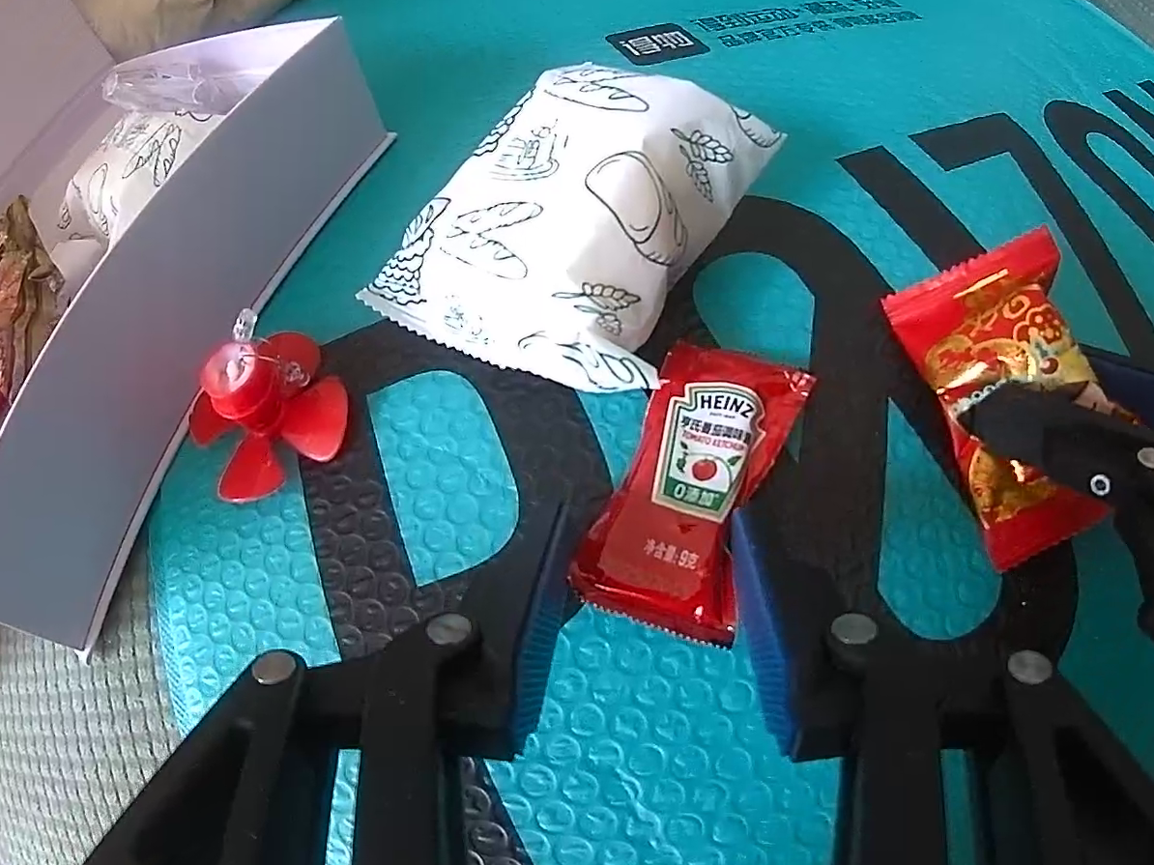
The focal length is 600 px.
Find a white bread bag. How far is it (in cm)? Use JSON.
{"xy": [575, 230], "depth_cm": 12.7}
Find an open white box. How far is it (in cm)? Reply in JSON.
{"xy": [188, 278], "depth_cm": 13.5}
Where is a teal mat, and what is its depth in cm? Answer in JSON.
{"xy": [865, 27], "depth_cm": 26.9}
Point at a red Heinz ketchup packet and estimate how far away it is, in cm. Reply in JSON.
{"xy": [701, 452], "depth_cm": 13.5}
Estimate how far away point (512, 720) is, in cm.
6.5
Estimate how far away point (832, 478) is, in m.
0.139
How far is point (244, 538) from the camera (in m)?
0.127
